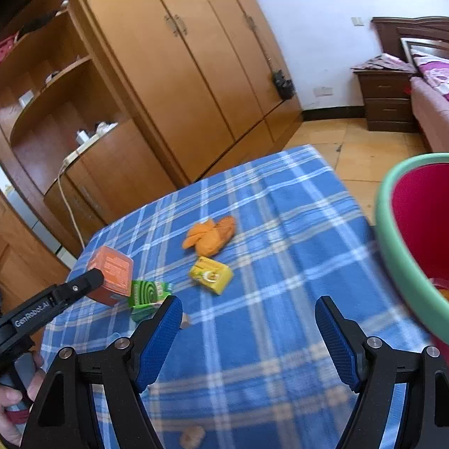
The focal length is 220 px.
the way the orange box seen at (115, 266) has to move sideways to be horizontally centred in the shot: right.
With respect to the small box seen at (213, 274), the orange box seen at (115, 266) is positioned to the left in the frame.
